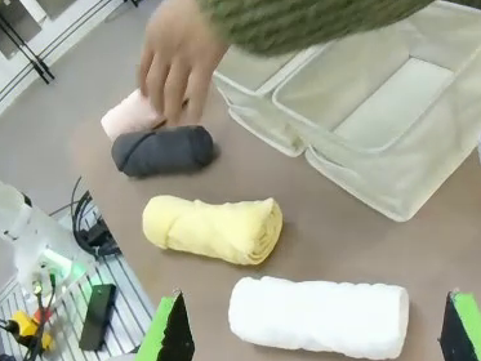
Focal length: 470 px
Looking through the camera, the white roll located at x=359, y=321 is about 47.2cm away.
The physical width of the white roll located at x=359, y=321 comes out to 8.1cm.
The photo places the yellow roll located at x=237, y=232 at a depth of 60.8cm.
